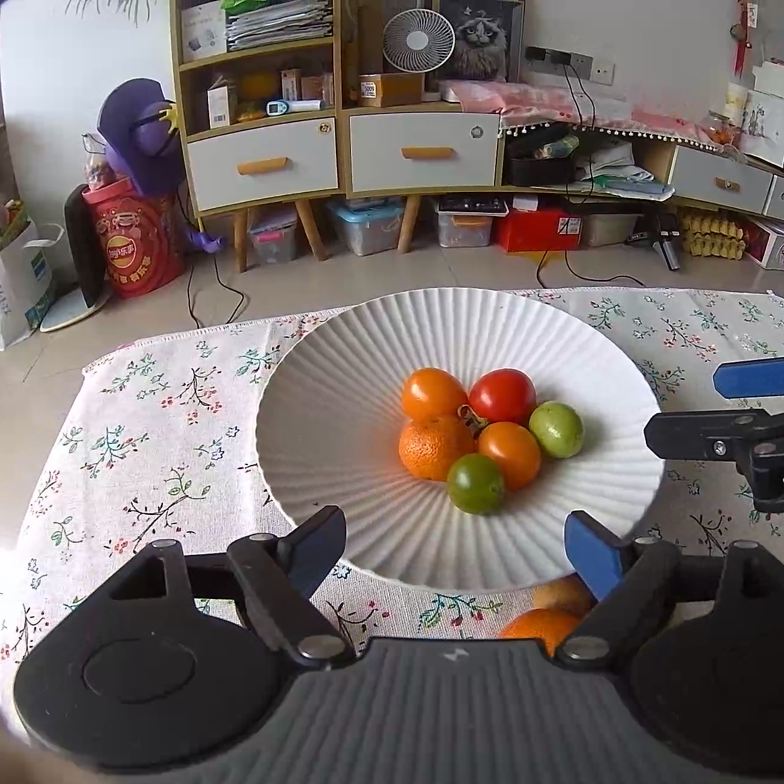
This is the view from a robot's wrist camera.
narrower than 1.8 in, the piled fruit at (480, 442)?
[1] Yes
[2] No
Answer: 2
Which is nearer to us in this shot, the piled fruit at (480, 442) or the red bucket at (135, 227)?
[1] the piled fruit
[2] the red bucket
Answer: 1
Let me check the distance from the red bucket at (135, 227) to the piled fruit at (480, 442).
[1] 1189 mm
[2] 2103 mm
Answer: 1
